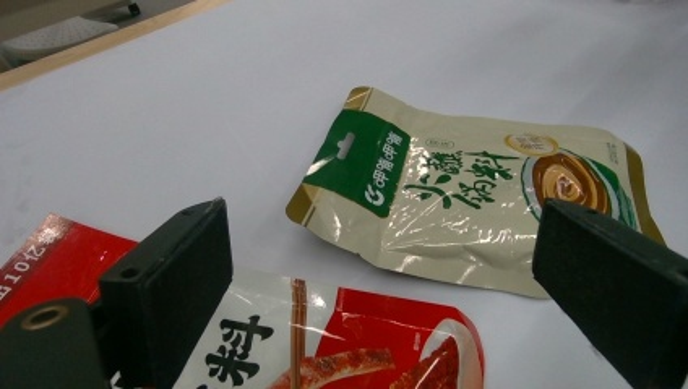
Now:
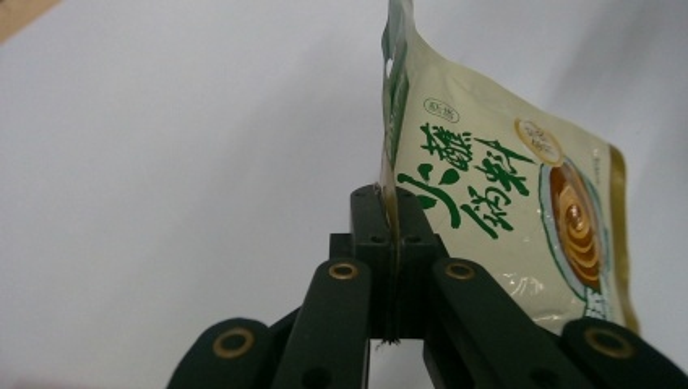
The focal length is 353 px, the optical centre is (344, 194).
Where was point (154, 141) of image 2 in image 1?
[239, 98]
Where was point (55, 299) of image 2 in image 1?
[137, 183]
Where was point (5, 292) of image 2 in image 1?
[103, 174]
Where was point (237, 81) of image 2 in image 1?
[311, 70]
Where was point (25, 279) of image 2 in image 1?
[119, 168]
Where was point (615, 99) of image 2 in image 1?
[631, 112]
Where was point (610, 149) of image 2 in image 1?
[623, 144]
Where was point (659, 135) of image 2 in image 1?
[672, 140]
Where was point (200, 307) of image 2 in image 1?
[246, 204]
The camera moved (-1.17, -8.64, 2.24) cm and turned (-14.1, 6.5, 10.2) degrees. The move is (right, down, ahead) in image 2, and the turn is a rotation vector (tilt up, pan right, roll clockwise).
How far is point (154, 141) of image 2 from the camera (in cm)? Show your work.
Match in image 1: (239, 98)
Lens distortion: small
Corrected for the turn = (239, 98) rotated by (14.1, -6.5, -10.2) degrees = (154, 17)
Parallax in y = 17 - 141 = -124 px
Pixels from centre = 17 - 194 = -177 px
Depth = (focal length × move down - pixels from centre × move ahead) / parallax = (353 × (-8.64) - (-177) × 2.24) / (-124) = (-3049.92 - (-396.48)) / (-124) = -2653.44 / (-124) = 21.4 cm
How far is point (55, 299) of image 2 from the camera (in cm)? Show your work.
Match in image 1: (137, 183)
Lens distortion: small
Corrected for the turn = (137, 183) rotated by (14.1, -6.5, -10.2) degrees = (66, 135)
Parallax in y = 135 - 299 = -164 px
Pixels from centre = 135 - 194 = -59 px
Depth = (focal length × move down - pixels from centre × move ahead) / parallax = (353 × (-8.64) - (-59) × 2.24) / (-164) = (-3049.92 - (-132.16)) / (-164) = -2917.76 / (-164) = 17.8 cm
